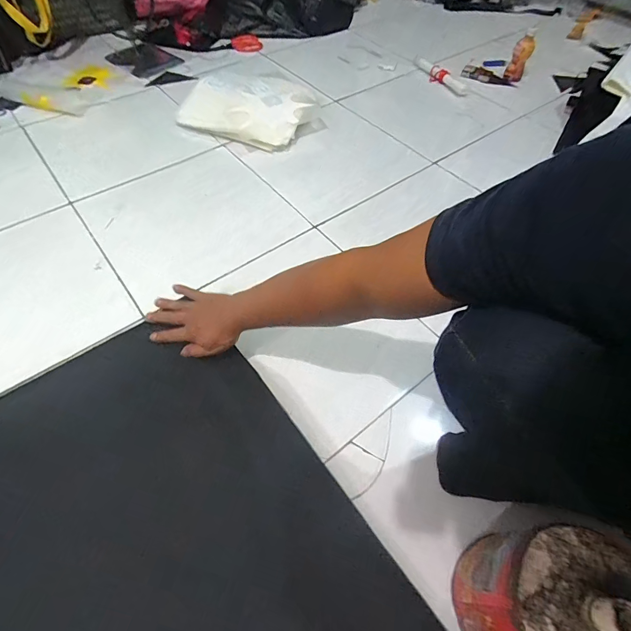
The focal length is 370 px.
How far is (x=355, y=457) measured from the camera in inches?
21.65

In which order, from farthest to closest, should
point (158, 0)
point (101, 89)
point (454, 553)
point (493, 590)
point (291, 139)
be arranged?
point (158, 0) → point (101, 89) → point (291, 139) → point (454, 553) → point (493, 590)

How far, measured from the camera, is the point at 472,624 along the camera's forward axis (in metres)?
0.411

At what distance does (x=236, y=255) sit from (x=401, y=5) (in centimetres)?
151.6

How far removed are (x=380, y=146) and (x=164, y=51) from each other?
88.7 centimetres

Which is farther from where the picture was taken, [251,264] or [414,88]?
[414,88]

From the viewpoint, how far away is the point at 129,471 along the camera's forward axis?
0.468 meters

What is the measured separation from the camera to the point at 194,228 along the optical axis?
80.7 centimetres

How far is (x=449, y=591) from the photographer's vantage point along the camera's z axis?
45.7 cm

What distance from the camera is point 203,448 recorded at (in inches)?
19.92

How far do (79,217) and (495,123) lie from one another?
114.0 cm

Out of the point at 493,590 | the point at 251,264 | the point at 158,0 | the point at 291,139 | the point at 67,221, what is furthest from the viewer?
the point at 158,0

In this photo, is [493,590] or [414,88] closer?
[493,590]

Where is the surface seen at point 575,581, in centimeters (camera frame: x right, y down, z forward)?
(24.2, 24.7, 34.2)

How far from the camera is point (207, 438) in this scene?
513mm

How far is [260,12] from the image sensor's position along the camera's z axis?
4.179 feet

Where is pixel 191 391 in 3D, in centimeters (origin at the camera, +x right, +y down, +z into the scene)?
(-18.3, 11.2, 54.2)

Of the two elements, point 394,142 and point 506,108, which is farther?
point 506,108

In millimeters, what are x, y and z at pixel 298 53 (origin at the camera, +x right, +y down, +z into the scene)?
(-61, -930, 1307)

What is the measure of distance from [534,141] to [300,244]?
818mm

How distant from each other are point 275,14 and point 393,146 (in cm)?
75.9

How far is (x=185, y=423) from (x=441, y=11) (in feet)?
6.287

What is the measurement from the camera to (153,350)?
576mm
